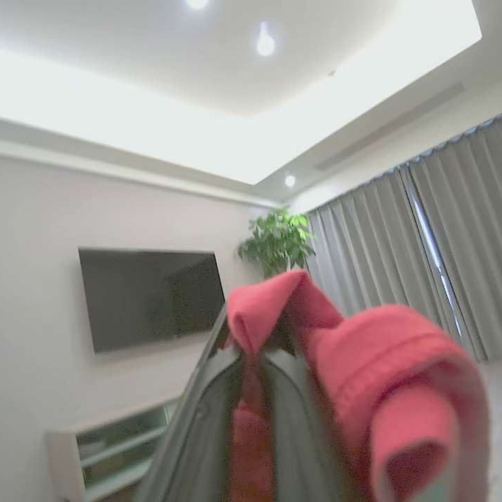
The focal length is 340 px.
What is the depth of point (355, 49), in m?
2.413
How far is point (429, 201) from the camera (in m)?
3.317
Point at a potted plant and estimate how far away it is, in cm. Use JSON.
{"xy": [277, 248], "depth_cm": 349.4}
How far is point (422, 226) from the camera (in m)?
3.364
